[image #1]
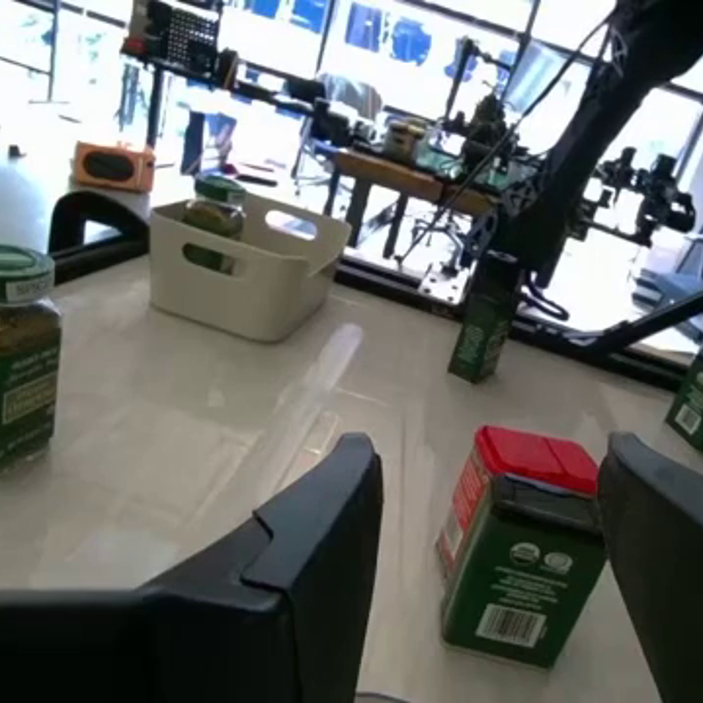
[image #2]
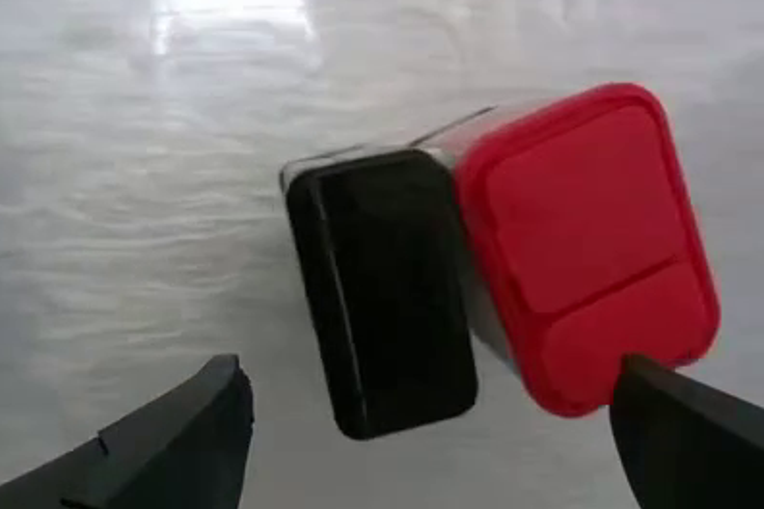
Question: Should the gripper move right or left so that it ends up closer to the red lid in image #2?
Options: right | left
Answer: right

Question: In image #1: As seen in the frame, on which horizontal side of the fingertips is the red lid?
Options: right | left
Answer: right

